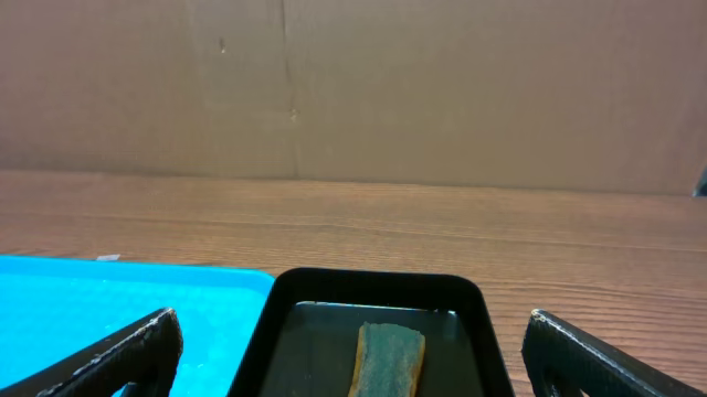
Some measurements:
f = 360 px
Query: left or right to line up w/ the sponge?
Result: Right.
Query: In the gripper's camera frame: up or down to point at the sponge?
Result: Down.
Query: how far do I still have to push forward to be even with the black tray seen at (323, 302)
(in m)
Result: 0.211 meters.
Query: Which way should the end effector shift to line up with the black tray, left or right?
Result: Left.
Query: Looking at this photo, what's the depth of the sponge (m)?
Result: 0.283 meters.
